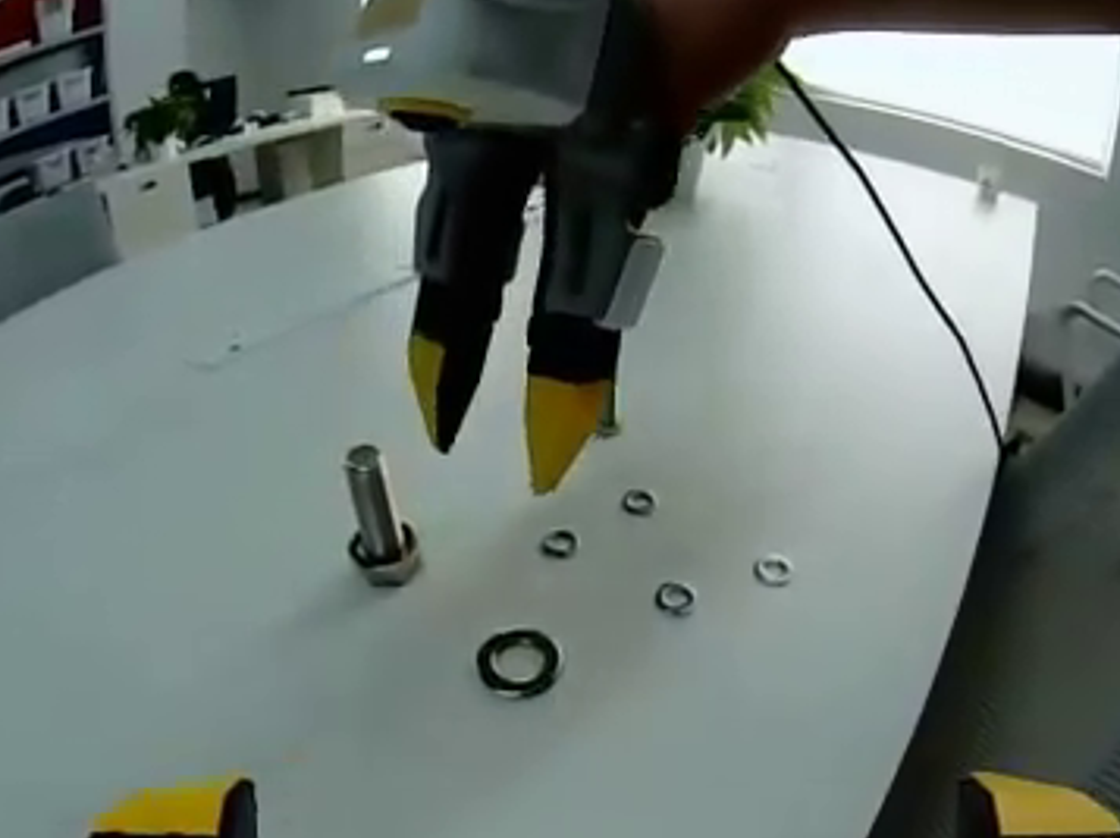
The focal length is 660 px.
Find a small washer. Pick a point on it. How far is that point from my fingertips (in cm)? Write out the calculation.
Where the fingertips would meet: at (604, 813), depth: about 11.6 cm
Small washer: at (506, 641), depth: about 27.9 cm
Forward = object depth - fingertip depth = 27.9 - 11.6 = 16.3 cm
Right of the fingertips: about -3.8 cm
Down from the fingertips: about 0.1 cm
Straight-line distance = sqrt(forward^2 + right^2 + down^2) = sqrt(16.3^2 + (-3.8)^2 + 0.1^2) = 16.7 cm
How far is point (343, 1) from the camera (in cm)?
304.8
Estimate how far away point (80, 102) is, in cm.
286.5
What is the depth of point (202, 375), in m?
0.494
